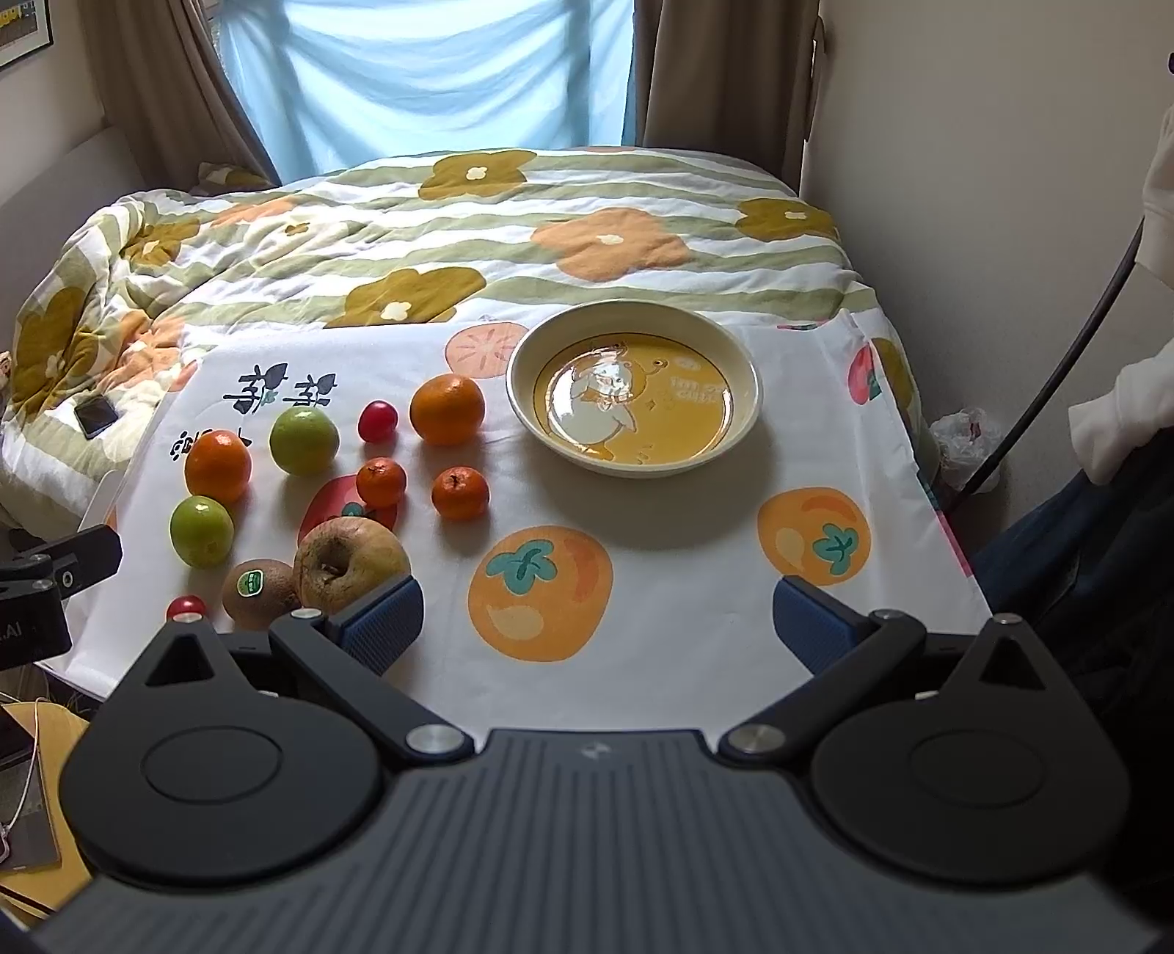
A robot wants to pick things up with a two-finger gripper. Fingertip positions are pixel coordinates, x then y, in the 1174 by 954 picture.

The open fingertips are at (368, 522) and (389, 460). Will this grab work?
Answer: Yes

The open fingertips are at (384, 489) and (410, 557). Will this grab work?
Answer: No

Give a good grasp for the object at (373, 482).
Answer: [[349, 496], [415, 468]]

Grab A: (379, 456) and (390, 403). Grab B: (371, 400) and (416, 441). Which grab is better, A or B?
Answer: A

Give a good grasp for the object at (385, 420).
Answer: [[354, 412], [402, 451]]

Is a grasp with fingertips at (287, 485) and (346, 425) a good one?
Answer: Yes

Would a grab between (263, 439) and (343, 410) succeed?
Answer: No

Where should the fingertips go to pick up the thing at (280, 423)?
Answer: [[267, 459], [352, 443]]

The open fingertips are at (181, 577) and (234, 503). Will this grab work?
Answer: Yes

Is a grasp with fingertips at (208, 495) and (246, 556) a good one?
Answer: No

